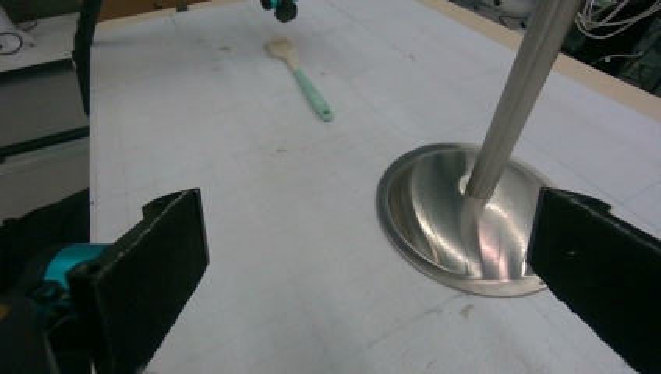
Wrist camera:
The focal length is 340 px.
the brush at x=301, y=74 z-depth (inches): 15.8
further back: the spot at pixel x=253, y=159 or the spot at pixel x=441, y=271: spot at pixel x=253, y=159
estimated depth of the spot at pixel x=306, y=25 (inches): 20.0
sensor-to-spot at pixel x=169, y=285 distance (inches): 2.9
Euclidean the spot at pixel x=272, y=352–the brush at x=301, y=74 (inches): 12.2
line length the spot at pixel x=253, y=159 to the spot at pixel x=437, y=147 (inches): 6.6
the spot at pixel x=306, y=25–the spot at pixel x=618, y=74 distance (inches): 58.5
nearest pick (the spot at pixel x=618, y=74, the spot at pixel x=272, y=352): spot at pixel x=272, y=352
